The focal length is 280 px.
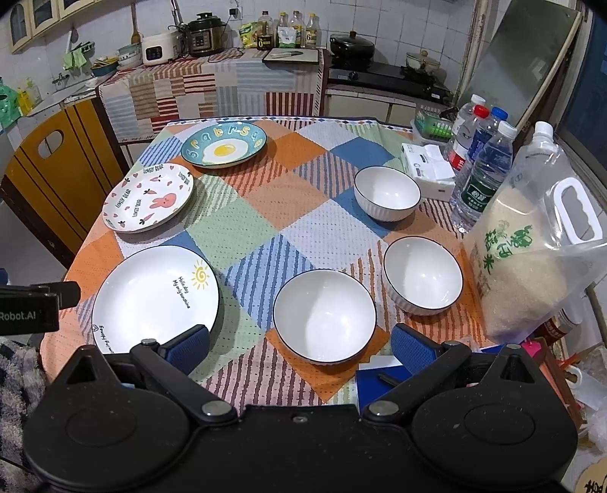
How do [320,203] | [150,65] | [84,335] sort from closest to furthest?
[84,335] → [320,203] → [150,65]

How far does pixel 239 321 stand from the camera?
14.58 inches

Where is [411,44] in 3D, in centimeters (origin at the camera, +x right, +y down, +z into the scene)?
(70.2, -138.0, 128.8)

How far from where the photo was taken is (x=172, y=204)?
1.628 feet

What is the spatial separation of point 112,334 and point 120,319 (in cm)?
2.8

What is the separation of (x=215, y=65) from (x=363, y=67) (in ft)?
2.648

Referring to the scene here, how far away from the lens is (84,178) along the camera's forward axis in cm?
59.8

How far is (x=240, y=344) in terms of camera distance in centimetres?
35.0

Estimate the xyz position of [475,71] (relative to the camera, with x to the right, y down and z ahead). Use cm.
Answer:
(74.7, -81.3, 82.0)

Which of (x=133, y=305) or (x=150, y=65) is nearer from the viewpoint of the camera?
(x=133, y=305)

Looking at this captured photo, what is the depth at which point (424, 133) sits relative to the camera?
1.920 ft

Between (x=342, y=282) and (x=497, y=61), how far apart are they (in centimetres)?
111.8

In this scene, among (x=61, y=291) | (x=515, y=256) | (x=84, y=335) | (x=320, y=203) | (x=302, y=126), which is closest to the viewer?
(x=61, y=291)

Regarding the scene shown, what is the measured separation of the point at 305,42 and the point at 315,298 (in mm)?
1677

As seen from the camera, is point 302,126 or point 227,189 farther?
point 302,126

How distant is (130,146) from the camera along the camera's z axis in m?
1.496

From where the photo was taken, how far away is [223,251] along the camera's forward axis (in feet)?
1.444

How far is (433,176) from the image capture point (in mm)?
501

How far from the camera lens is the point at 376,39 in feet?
4.253

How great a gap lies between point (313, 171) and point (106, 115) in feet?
2.120

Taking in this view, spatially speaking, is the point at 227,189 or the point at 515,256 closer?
the point at 515,256

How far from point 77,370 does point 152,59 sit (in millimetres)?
1857

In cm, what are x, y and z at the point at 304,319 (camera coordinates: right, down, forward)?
(0.6, 7.3, 36.4)
